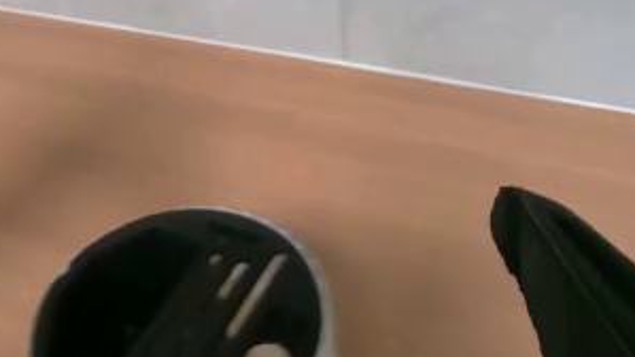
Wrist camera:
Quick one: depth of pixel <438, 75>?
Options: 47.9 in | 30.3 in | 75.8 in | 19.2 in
30.3 in
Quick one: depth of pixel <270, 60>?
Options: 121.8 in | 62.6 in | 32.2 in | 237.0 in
32.2 in
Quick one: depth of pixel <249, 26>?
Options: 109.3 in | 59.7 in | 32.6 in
32.6 in
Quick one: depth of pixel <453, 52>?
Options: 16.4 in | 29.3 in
29.3 in
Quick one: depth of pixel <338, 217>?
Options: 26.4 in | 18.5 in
26.4 in
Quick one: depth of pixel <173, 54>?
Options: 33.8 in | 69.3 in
33.8 in
